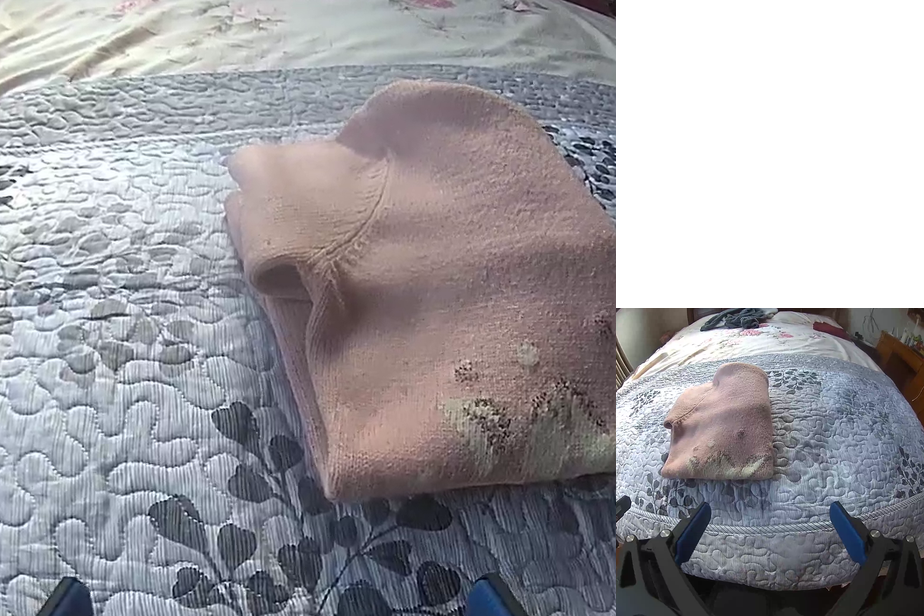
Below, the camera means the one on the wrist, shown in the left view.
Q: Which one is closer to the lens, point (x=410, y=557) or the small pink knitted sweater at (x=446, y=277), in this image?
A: point (x=410, y=557)
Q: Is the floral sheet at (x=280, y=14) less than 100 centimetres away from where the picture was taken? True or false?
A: true
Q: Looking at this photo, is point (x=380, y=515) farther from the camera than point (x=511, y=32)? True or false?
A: false
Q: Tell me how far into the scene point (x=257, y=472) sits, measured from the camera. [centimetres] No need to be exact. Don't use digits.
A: twenty-six centimetres
